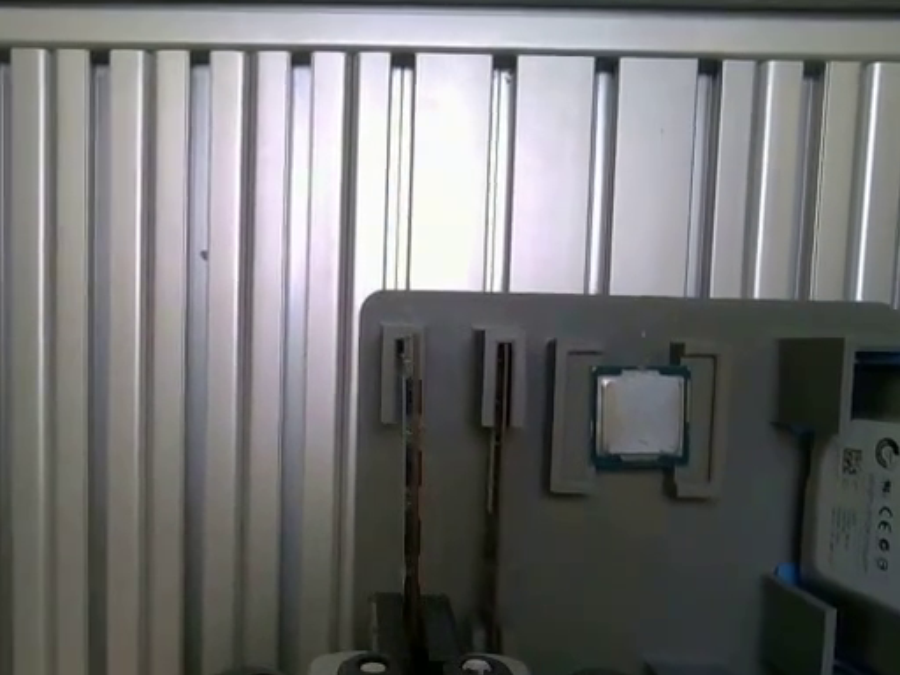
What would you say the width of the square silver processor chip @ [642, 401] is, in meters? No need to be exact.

roughly 0.03 m

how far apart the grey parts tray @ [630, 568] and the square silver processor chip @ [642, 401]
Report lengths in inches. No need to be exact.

Best guess: 3 in.

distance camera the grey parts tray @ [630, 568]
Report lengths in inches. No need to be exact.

The grey parts tray @ [630, 568] sits about 11 in away.

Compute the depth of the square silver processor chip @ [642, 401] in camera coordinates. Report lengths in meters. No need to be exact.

Depth: 0.25 m.

